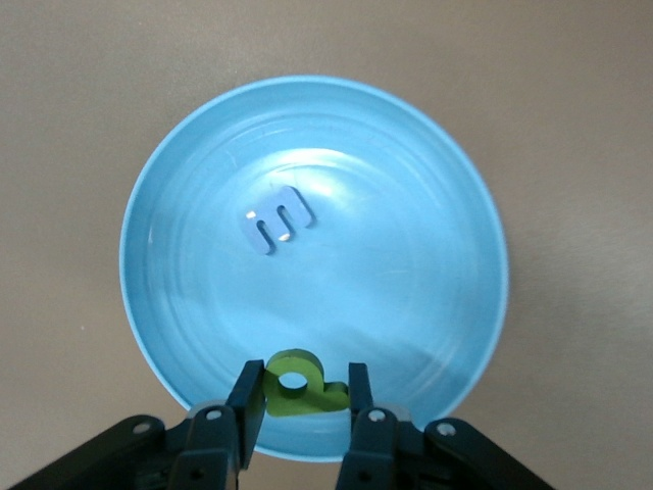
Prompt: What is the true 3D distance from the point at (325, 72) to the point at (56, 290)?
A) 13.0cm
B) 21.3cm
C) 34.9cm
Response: B

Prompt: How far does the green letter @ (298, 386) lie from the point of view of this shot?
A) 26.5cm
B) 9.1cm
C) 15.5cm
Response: C

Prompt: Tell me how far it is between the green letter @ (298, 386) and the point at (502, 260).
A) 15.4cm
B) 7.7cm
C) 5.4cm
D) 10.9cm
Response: D

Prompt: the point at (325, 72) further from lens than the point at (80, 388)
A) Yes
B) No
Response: B

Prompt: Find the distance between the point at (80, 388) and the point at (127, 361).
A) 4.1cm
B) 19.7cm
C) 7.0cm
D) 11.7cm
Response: A

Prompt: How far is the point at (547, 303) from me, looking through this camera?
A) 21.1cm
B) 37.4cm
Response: A

